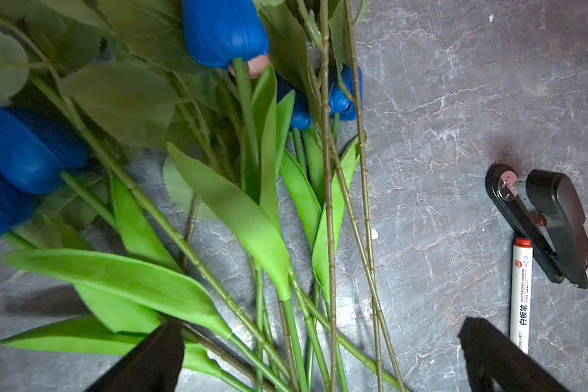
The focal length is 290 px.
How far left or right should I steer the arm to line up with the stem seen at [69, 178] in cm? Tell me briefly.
Just about 13.3 centimetres to the left.
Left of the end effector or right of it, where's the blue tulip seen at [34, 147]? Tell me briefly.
Left.
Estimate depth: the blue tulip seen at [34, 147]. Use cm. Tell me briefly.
I'd say 13.7 centimetres.
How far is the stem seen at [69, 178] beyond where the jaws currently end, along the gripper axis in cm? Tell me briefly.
Approx. 7.3 centimetres.
